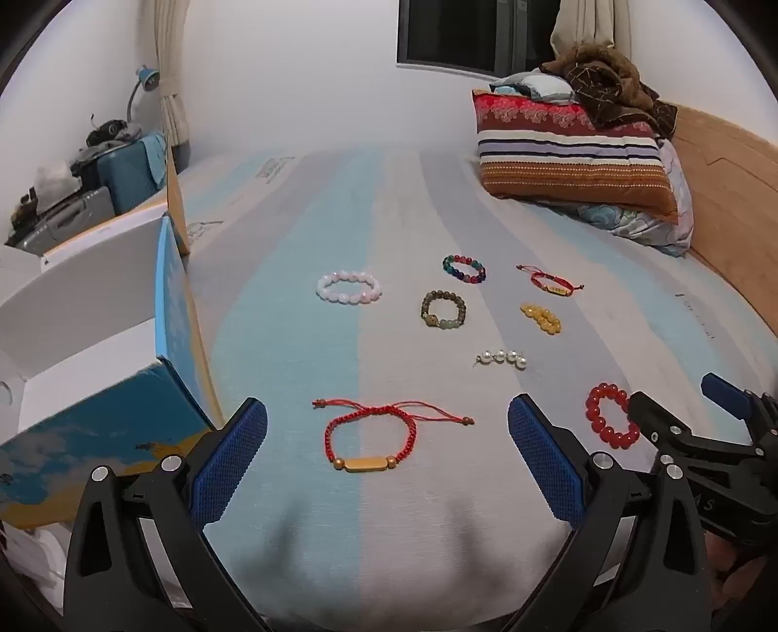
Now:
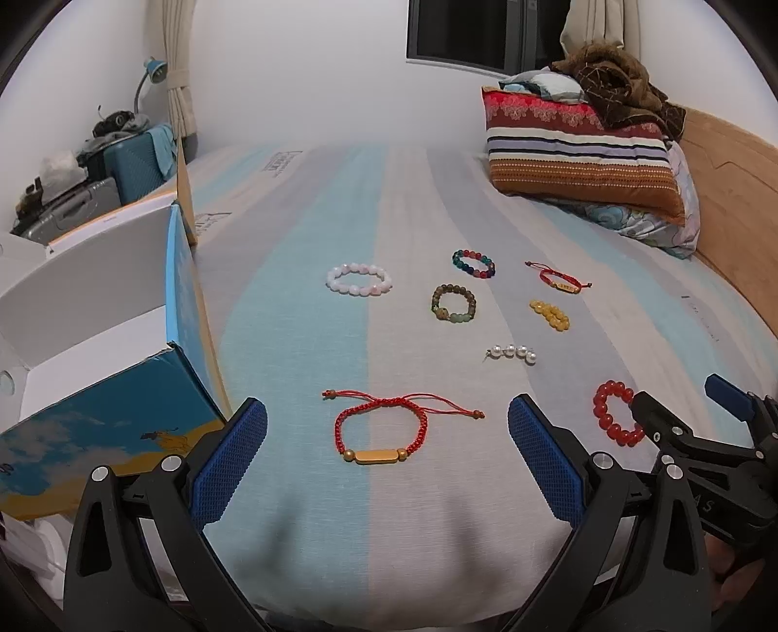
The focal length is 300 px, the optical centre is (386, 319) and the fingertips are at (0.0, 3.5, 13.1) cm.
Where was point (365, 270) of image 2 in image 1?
[355, 278]
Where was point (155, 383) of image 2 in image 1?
[146, 396]
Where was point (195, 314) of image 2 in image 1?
[186, 325]
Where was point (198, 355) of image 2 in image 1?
[189, 366]
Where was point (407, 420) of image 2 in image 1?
[396, 428]
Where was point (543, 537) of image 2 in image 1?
[541, 539]
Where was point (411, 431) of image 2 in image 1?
[400, 439]
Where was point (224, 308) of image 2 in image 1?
[216, 318]
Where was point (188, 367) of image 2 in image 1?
[177, 380]
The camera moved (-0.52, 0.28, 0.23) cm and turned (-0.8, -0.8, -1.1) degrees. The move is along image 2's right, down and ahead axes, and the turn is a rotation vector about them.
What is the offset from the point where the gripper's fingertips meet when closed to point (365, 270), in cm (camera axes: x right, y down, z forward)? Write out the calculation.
In image 1: (355, 278)
Lens distortion: small
With the camera's turn undone = (355, 278) rotated by (0.8, 0.8, 1.1) degrees = (360, 273)
Shift in x = 360 − 365 = -5 px, too small to triangulate
Depth ≈ 36.6 cm
Right of the camera = (x − centre x) × depth ÷ focal length = (365 − 386) × 36.6 ÷ 300 = -2.6 cm
Down from the camera = (y − centre y) × depth ÷ focal length = (270 − 319) × 36.6 ÷ 300 = -6.0 cm
From the fingertips = (right, down, depth) − fingertips = (-2.6, -6.0, 36.6) − (0.0, 3.5, 13.1) = (-2.6, -9.5, 23.5) cm
Between the fingers? no
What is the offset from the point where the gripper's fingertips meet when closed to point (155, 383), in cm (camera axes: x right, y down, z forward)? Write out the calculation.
In image 1: (146, 396)
Lens distortion: too large to triangulate
Depth ≈ 11.3 cm
Right of the camera ≈ -11.5 cm
Down from the camera ≈ 3.2 cm
From the fingertips = (right, down, depth) − fingertips = (-11.5, 3.2, 11.3) − (0.0, 3.5, 13.1) = (-11.5, -0.3, -1.8) cm
Between the fingers? no
